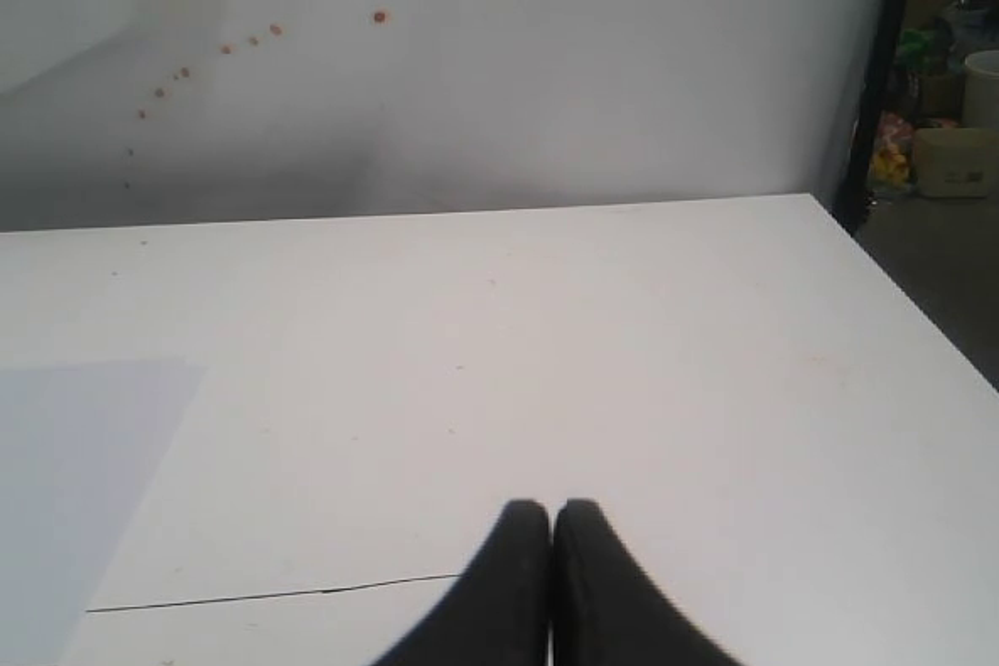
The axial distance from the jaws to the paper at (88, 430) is 30.5 cm.
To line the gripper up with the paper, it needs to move 23.5 cm left.
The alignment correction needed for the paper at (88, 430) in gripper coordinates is 23.5 cm left and 11.0 cm down.
